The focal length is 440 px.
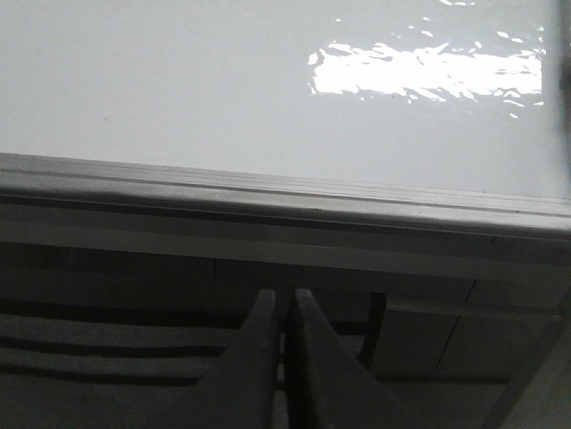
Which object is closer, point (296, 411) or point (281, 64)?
point (296, 411)

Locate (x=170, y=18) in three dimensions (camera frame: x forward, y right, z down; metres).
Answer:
(0.255, -0.066, -0.103)

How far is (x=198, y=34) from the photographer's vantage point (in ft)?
0.833

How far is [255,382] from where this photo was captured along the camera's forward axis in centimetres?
7.2

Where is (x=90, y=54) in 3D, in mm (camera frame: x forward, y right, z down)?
(251, -110, -80)

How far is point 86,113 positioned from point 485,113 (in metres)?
0.223

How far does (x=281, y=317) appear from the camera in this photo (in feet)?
0.321

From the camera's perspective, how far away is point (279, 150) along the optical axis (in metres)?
0.245

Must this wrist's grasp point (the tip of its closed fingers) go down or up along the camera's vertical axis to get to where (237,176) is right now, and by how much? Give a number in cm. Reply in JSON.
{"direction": "up", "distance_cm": 4.4}

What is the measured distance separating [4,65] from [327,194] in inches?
7.66

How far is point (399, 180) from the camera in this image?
244mm

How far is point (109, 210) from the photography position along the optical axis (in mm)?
239

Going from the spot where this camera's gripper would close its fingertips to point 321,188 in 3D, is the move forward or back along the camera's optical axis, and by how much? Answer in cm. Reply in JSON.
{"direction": "forward", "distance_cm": 12.2}

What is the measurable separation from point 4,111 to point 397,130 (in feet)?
0.714

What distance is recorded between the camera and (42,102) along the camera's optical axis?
24.6 centimetres

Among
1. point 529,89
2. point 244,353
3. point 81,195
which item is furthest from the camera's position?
point 529,89

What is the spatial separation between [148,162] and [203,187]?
0.035 metres

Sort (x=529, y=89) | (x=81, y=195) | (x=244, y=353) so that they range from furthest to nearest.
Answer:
(x=529, y=89) > (x=81, y=195) > (x=244, y=353)

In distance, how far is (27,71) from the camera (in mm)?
249

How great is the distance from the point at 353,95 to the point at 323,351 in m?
0.191

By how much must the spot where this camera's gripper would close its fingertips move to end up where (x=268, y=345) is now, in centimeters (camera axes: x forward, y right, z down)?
(-3.2, -0.3, -0.5)

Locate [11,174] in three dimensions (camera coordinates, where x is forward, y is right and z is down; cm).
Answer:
(23.5, -14.5, -1.2)

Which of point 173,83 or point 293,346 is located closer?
point 293,346

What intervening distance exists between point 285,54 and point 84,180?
0.130 metres

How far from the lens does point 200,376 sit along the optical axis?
0.413 metres

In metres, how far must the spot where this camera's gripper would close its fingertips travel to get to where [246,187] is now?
0.127

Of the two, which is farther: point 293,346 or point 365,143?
point 365,143
